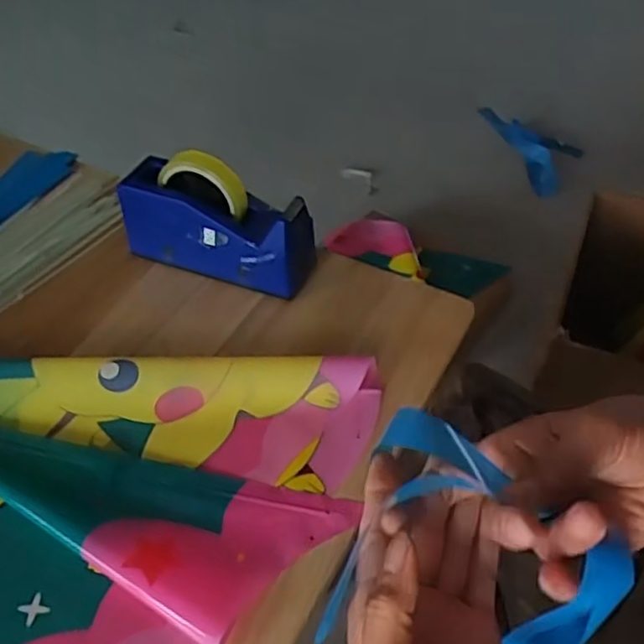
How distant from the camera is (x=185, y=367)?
0.641m

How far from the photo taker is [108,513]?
55.2cm

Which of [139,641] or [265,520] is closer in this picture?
[139,641]

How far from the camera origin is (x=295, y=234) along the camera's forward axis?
26.95 inches

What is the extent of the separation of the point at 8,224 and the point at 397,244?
0.871 metres

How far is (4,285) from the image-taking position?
0.733m

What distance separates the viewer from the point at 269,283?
28.08 inches

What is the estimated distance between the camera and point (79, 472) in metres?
0.580

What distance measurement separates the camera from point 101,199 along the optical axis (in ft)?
2.787

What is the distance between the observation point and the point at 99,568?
1.707 ft

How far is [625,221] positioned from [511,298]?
0.477 m

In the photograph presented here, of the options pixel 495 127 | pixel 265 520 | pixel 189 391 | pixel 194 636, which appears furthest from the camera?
pixel 495 127

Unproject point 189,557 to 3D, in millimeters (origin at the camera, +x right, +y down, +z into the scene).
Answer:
(-103, 182, 522)

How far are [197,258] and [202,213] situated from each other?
2.47 inches

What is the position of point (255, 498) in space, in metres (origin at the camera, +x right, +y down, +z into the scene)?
(-0.056, 0.149, 0.568)

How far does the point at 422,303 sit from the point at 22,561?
45.0cm

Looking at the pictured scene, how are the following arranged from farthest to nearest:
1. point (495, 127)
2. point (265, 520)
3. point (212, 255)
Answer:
point (495, 127), point (212, 255), point (265, 520)

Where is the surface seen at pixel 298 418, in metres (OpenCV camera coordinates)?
(-0.022, 0.088, 0.619)

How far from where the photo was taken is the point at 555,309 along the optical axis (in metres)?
1.219

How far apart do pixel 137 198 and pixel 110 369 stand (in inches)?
7.35

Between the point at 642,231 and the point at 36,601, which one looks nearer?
the point at 36,601

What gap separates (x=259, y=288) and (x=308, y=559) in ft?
0.987

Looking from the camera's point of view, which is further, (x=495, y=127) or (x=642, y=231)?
(x=495, y=127)
